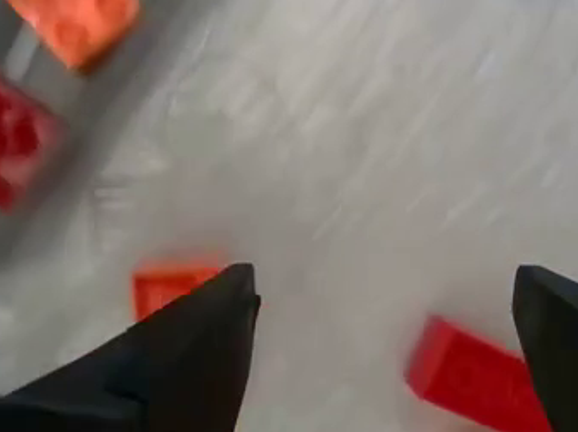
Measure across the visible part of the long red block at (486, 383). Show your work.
Real size ≈ 3.0 cm
Edge pixels: (470, 416), (503, 350)
Apparent size = √((503 − 470)² + (416 − 350)²) = 74 px
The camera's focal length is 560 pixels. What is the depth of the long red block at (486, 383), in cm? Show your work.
Distance = focal length × real size ÷ apparent size = 560 × 3.0 ÷ 74 = 22.7 cm
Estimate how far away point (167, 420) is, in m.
0.066
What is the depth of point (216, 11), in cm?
21.5
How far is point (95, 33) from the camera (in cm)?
17.8
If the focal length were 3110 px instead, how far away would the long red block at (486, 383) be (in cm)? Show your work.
Distance = focal length × real size ÷ apparent size = 3110 × 3.0 ÷ 74 = 126.1 cm
